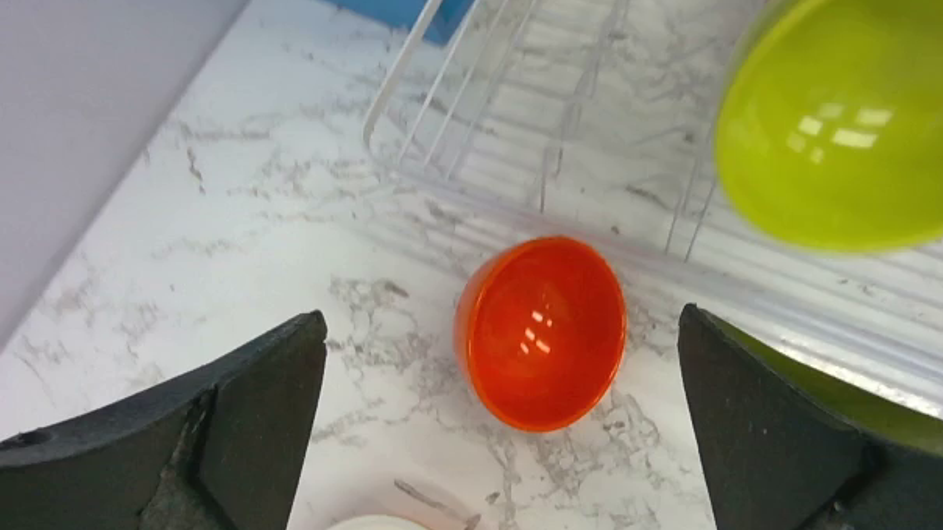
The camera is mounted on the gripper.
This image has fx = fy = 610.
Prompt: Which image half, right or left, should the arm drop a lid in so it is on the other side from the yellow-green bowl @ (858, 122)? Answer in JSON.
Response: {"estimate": "left"}

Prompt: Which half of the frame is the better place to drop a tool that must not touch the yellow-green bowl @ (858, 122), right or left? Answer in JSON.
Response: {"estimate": "left"}

